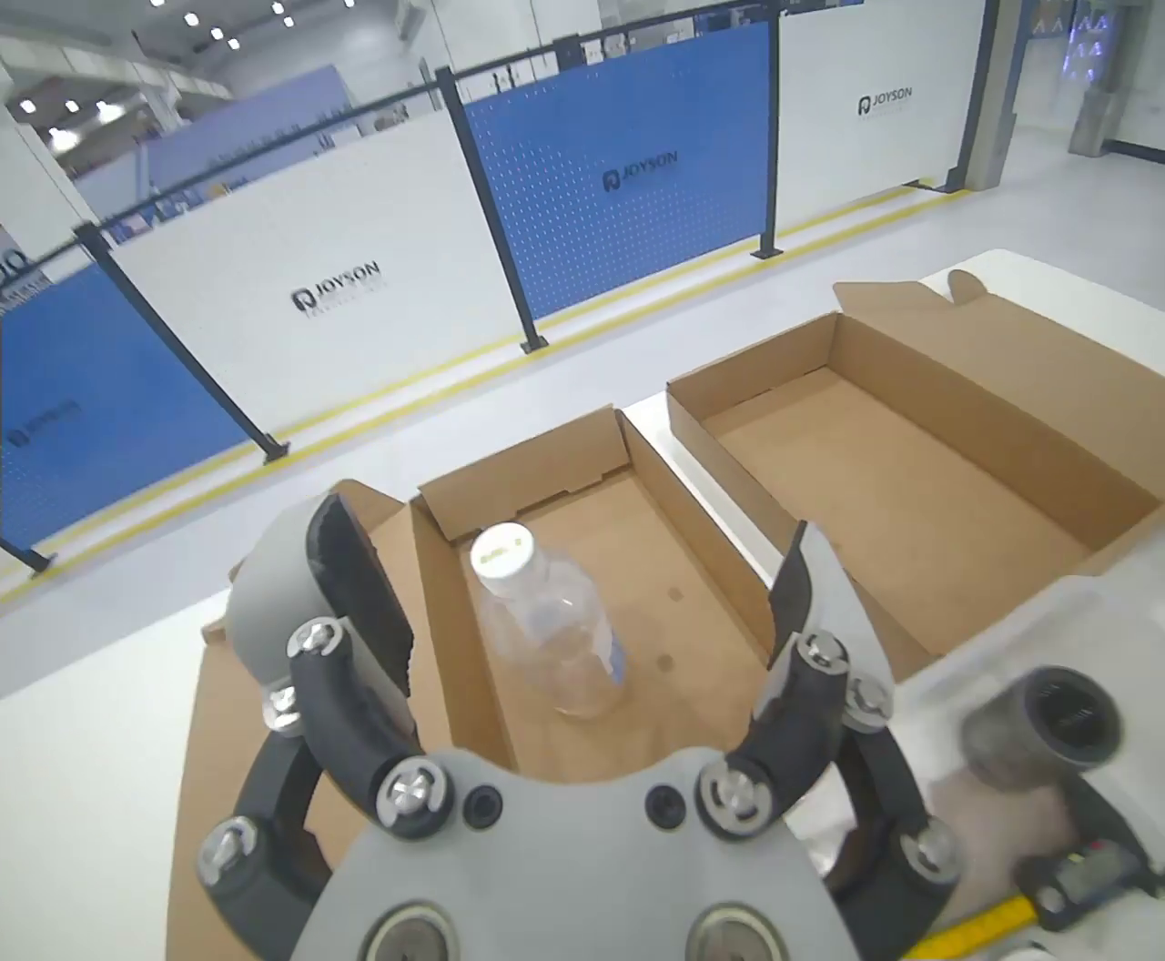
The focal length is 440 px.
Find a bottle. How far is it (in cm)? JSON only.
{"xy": [543, 615], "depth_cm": 21.1}
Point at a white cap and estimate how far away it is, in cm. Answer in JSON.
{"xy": [503, 551], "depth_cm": 19.2}
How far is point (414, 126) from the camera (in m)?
1.644
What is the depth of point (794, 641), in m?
0.086
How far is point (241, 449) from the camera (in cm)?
225.8
